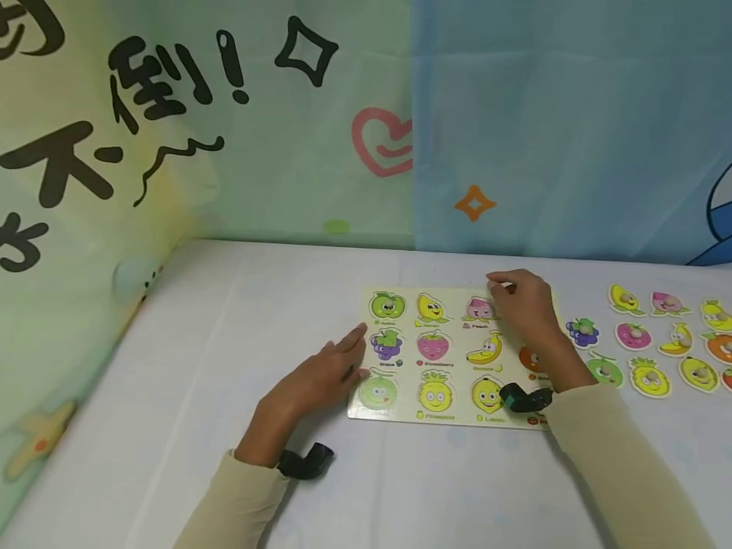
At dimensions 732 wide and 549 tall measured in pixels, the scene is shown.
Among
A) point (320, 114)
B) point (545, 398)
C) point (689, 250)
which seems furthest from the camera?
point (689, 250)

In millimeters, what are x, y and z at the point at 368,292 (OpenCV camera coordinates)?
(5, 32, 602)

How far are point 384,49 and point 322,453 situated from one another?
512 mm

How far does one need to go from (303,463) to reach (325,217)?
402mm

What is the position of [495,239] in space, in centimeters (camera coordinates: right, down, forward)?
(22.0, -6.6, 63.5)

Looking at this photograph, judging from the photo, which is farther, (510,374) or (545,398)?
(510,374)

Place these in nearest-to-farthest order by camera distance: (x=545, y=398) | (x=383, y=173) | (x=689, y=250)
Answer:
(x=545, y=398) < (x=383, y=173) < (x=689, y=250)

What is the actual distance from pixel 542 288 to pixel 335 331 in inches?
11.61

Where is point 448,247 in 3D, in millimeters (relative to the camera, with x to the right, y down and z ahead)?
(147, -53, 665)

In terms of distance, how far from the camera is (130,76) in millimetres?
454

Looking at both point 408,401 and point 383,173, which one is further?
point 383,173

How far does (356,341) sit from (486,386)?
190 millimetres

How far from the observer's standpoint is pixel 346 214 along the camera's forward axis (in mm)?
631

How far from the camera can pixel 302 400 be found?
424mm

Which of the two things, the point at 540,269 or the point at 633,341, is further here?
the point at 540,269

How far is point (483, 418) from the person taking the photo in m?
0.465

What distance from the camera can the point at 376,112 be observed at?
1.556ft

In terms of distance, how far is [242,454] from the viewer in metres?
0.393

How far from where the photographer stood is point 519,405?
43.0 cm

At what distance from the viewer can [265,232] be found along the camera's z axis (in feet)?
2.176

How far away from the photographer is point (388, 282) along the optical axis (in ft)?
2.010

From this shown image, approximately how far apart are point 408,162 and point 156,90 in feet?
1.075

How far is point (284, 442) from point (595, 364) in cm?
41.4
